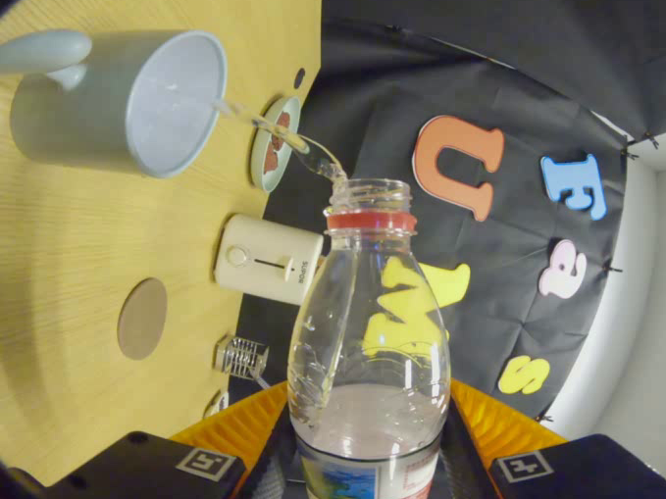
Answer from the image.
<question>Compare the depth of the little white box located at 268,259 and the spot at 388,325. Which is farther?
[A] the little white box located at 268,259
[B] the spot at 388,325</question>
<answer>A</answer>
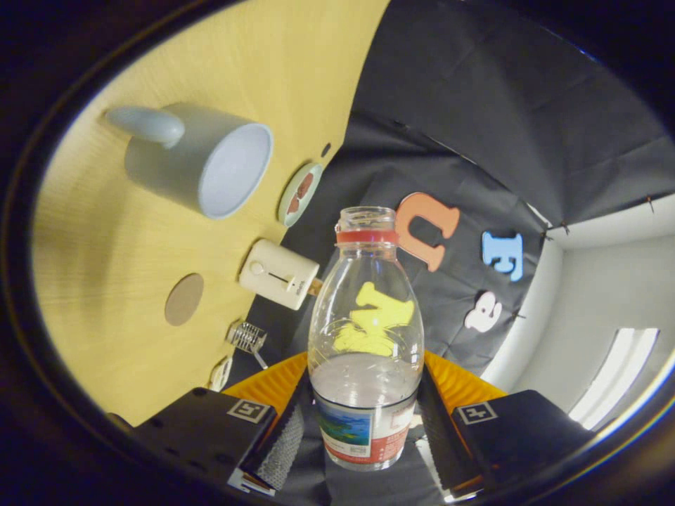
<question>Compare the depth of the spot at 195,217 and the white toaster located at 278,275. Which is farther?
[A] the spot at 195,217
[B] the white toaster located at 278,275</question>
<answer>B</answer>
